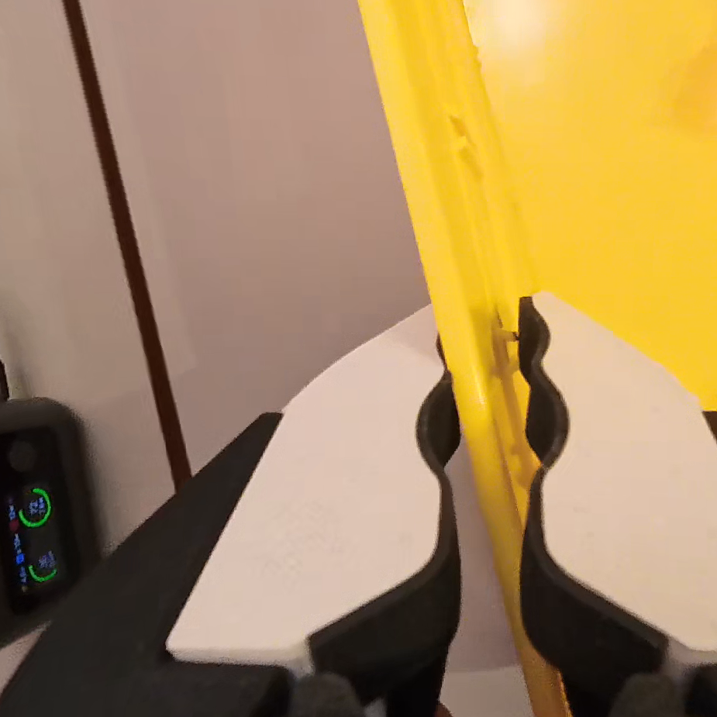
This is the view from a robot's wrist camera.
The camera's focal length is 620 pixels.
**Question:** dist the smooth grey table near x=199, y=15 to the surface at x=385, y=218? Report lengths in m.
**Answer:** 0.095 meters.

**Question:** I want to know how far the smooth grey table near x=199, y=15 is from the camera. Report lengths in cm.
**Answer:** 23.0 centimeters.

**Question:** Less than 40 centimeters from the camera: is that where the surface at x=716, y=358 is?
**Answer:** Yep.

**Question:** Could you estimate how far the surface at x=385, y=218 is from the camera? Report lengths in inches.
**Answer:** 8.4 inches.

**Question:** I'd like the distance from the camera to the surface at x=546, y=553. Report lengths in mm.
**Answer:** 69 millimeters.

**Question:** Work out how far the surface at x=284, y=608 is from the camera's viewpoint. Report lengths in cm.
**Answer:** 7.0 centimeters.

